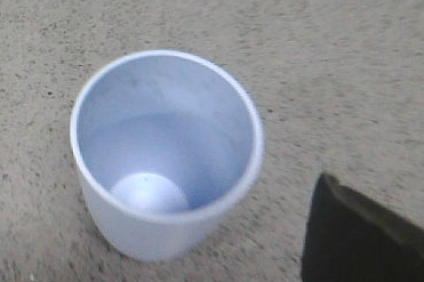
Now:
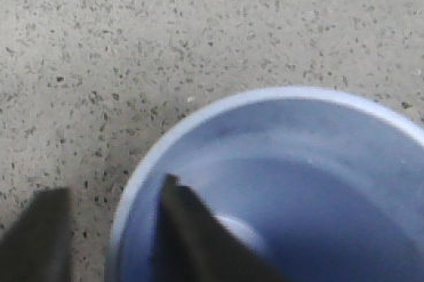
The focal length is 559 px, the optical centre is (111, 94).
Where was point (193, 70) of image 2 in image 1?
hidden
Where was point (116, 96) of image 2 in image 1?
hidden
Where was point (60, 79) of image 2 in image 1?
[50, 93]
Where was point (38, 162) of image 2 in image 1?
[34, 141]
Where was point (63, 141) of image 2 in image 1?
[51, 128]
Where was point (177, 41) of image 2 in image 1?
hidden
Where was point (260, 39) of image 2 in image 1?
hidden
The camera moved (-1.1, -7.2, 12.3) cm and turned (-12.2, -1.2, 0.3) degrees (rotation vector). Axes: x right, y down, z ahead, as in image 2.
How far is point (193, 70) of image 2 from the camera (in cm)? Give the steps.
Same point in image 1: hidden, so can't triangulate
Depth ≈ 23.6 cm
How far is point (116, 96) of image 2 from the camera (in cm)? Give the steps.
Same point in image 1: hidden, so can't triangulate
Depth ≈ 23.1 cm
